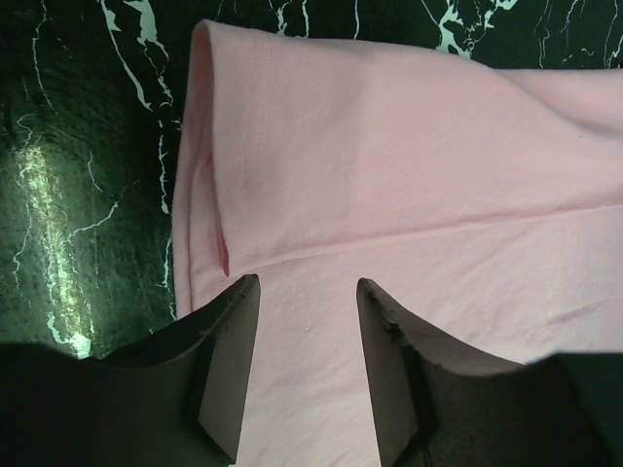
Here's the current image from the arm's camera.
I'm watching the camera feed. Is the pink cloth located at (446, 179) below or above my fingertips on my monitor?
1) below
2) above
2) above
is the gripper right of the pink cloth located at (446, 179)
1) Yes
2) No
2) No
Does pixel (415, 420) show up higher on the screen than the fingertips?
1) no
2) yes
1) no
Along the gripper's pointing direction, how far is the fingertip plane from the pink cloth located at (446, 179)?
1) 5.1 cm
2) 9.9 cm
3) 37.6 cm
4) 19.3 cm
2) 9.9 cm
